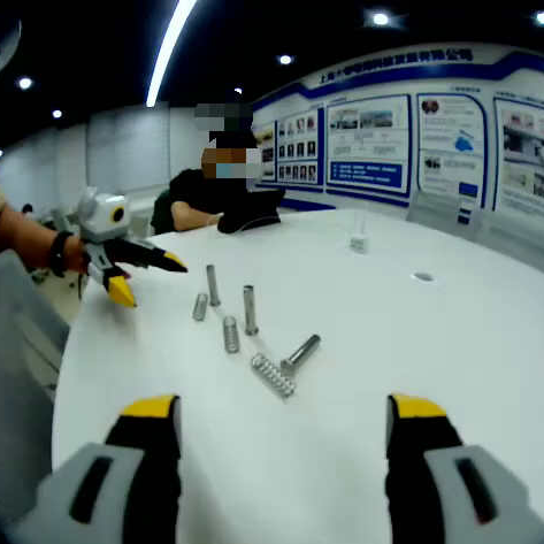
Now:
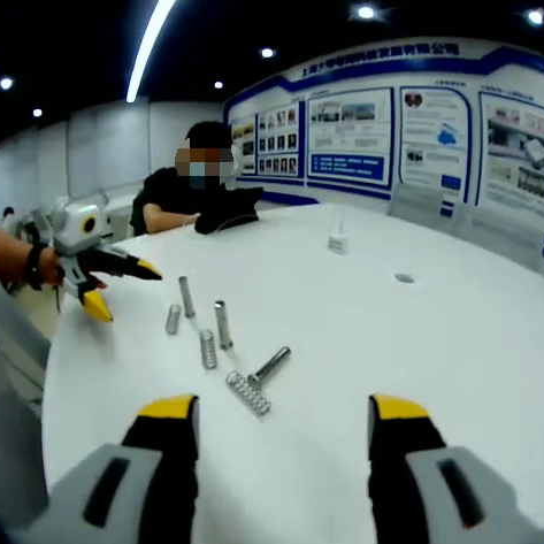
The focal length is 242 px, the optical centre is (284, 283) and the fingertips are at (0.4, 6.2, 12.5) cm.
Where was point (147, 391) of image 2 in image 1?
[166, 374]
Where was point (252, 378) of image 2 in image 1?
[284, 362]
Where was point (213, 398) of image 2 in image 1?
[234, 380]
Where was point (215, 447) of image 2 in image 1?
[232, 431]
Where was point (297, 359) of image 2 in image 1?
[325, 347]
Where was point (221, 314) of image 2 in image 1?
[249, 299]
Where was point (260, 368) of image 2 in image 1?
[293, 353]
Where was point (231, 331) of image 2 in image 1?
[256, 318]
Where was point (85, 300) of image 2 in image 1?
[110, 286]
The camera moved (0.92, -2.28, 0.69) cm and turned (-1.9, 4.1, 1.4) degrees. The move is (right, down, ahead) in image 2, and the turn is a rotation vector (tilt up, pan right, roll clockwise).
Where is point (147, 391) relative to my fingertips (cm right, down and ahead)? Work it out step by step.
Match in image 1: (166, 374)
Lens distortion: too large to triangulate
Depth: about 19.5 cm
Right of the camera: about -13.6 cm
Down from the camera: about 10.7 cm
From the fingertips = (right, down, depth) - fingertips = (-13.6, 10.7, 19.5) - (0.4, 6.2, 12.5) = (-14.0, 4.5, 7.0) cm
Between the fingers? no
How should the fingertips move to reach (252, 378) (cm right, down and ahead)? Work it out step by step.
Match in image 1: (284, 362)
Lens distortion: too large to triangulate
Depth: about 21.5 cm
Right of the camera: about -3.1 cm
Down from the camera: about 9.0 cm
From the fingertips = (right, down, depth) - fingertips = (-3.1, 9.0, 21.5) - (0.4, 6.2, 12.5) = (-3.5, 2.8, 9.0) cm
Between the fingers? no
